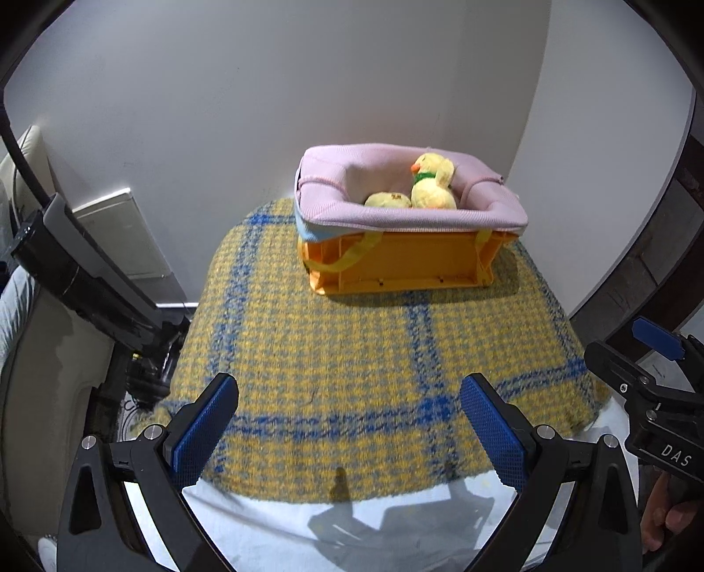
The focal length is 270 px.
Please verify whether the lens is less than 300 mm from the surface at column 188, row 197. No
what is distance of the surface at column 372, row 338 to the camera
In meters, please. 0.337 m
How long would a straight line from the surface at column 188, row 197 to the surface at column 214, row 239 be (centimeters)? 14.5 cm
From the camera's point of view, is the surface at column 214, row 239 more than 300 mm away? Yes
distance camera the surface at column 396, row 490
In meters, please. 0.230 m
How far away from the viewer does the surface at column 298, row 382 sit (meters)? 0.297 m
